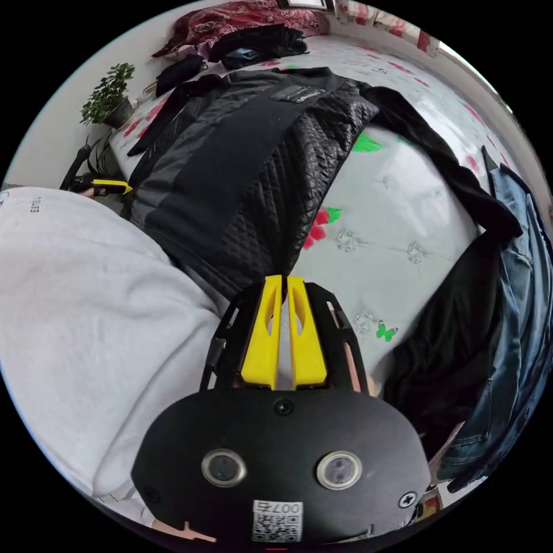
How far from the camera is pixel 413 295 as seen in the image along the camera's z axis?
24.6cm

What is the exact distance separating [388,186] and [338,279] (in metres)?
0.223

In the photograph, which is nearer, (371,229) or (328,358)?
(328,358)

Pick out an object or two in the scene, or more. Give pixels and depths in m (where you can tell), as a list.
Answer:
- sheet (391, 219): 0.249 m
- denim garment (525, 276)
- shirt (241, 162)
- red blanket (230, 15)

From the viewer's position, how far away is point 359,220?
261mm

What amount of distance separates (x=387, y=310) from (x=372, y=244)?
0.124 metres

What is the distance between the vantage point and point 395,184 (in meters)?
0.242

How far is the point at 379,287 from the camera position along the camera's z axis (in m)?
0.258

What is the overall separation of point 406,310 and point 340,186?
27.0 cm

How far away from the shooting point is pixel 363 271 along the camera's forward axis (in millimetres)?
263

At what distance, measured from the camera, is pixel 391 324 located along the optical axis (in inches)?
10.02

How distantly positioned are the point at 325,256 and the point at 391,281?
0.135 meters

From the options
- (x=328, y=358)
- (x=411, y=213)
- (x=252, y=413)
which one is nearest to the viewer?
(x=252, y=413)

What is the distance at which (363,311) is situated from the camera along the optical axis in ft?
0.864

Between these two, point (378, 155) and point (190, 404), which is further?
point (378, 155)

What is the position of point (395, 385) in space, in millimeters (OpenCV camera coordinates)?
(231, 203, 228)

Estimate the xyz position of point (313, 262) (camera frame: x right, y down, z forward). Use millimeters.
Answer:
(61, -35, 277)

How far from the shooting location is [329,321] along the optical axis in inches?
3.18
